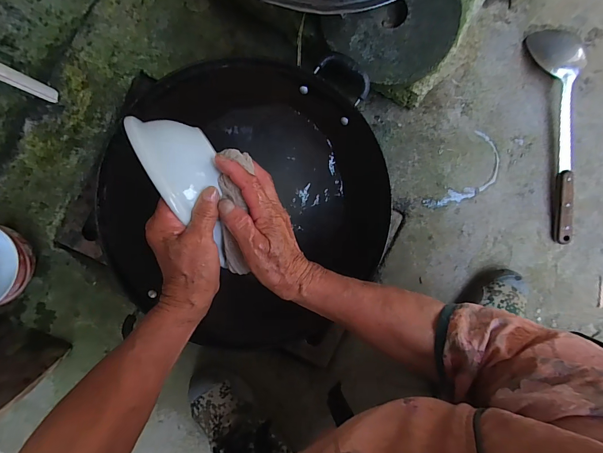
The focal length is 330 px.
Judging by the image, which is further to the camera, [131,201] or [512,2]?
[512,2]

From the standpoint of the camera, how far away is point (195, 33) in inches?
21.24

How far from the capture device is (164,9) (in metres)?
0.531

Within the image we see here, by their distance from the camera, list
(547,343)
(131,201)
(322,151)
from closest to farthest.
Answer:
1. (547,343)
2. (131,201)
3. (322,151)

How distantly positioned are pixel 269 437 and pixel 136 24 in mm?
695

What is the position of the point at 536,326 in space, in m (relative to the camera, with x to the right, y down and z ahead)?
(0.217, 0.092, 0.304)

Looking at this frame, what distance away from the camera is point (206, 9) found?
53.7 cm

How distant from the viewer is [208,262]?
29.4 cm

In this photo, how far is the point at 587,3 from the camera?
0.574 m

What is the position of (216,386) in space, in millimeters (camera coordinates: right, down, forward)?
(-138, 261, 537)

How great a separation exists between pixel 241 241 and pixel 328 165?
0.255m

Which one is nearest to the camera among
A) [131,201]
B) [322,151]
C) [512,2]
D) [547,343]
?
[547,343]

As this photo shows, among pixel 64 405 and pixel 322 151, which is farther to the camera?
pixel 322 151

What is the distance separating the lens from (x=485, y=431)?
208mm

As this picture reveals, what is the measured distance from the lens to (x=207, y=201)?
1.025ft

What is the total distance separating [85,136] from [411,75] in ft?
1.696

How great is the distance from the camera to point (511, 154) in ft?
1.896

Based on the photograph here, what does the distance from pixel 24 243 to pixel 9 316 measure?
0.162 metres

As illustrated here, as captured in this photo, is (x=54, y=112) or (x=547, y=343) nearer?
(x=547, y=343)

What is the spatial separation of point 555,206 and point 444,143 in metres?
0.225

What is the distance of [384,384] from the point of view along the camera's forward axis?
57.3 cm

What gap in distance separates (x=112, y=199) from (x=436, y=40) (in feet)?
1.625

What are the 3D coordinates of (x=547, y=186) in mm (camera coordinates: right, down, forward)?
(433, -70, 579)
